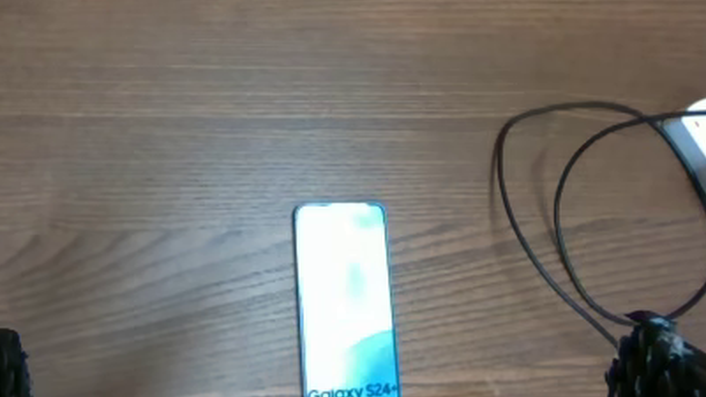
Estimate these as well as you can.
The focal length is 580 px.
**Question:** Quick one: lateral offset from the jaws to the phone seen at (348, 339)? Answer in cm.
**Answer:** Maybe 3.3 cm to the right.

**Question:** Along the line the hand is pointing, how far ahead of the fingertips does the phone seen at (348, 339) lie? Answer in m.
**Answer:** 0.264 m in the pointing direction.

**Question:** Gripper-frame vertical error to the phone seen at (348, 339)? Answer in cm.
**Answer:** Move 24.7 cm down.

